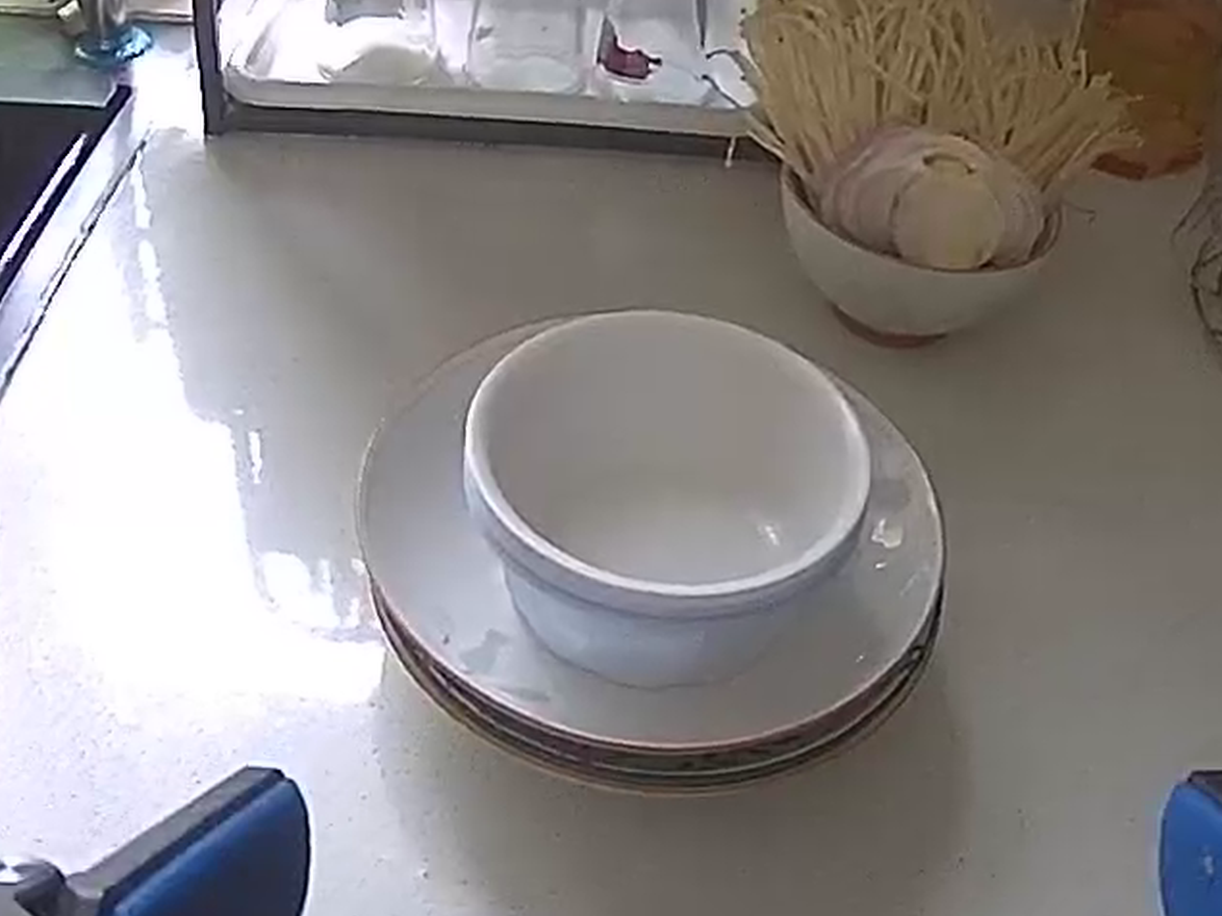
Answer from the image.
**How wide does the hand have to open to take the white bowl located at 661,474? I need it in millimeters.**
116

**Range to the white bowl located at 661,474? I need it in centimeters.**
47.3

